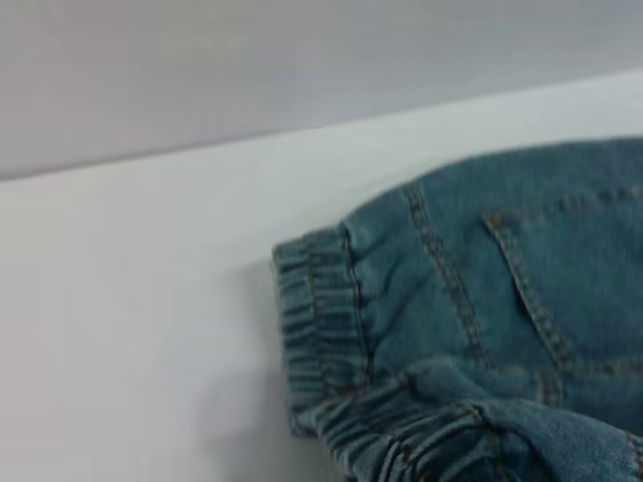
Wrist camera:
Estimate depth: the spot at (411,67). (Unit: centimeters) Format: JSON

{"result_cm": 39.7}

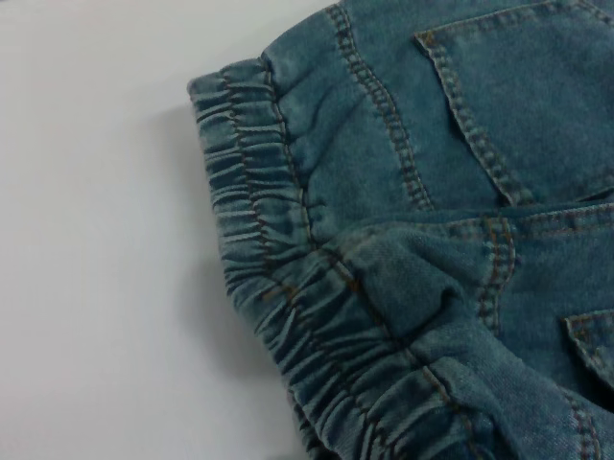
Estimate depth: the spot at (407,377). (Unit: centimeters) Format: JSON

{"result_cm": 22.2}

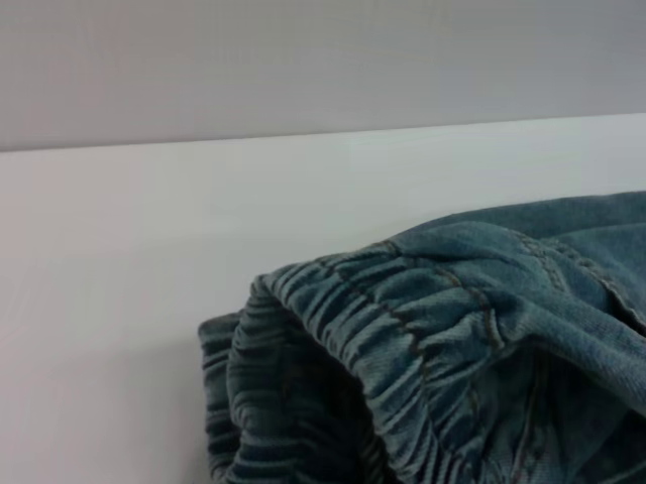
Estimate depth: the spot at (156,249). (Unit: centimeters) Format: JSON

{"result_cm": 30.6}

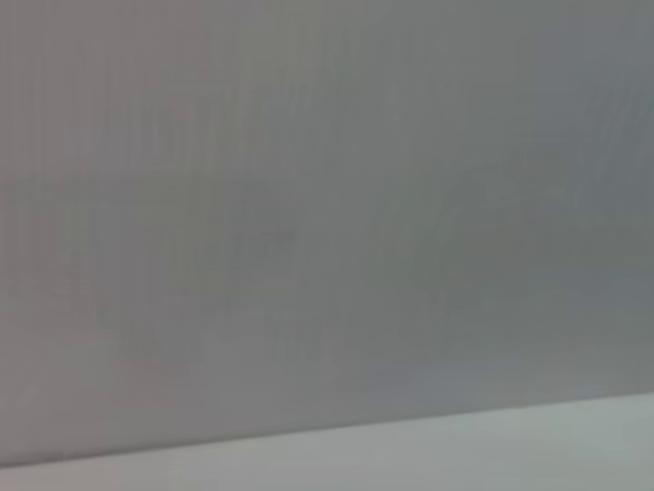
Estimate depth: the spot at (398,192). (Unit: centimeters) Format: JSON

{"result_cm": 31.8}

